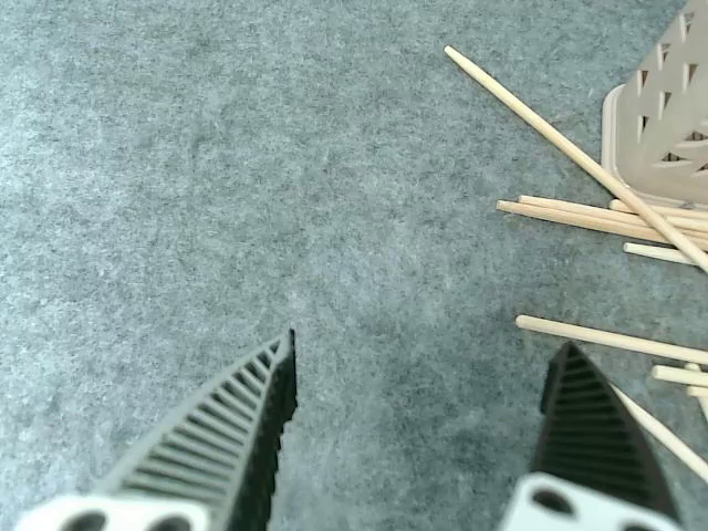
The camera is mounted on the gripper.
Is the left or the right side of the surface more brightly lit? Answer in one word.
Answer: Left
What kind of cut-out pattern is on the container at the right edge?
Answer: Rows of small triangular holes
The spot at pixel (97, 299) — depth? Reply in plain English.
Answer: Seen from the camera, the spot at pixel (97, 299) lies at a depth of 18.6 cm.
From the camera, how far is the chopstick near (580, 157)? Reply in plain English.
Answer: The camera sees the chopstick near (580, 157) at a depth of 20.5 cm.
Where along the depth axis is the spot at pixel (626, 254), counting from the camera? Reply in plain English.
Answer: The camera is separated from the spot at pixel (626, 254) by 20.1 cm.
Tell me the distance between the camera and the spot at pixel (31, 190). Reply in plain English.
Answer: From where the picture was taken, the spot at pixel (31, 190) is about 19.4 cm away.
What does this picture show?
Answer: A gripper's two ridged fingers reach over a grey felt-like surface with several thin wooden sticks and part of a beige perforated container on the right.
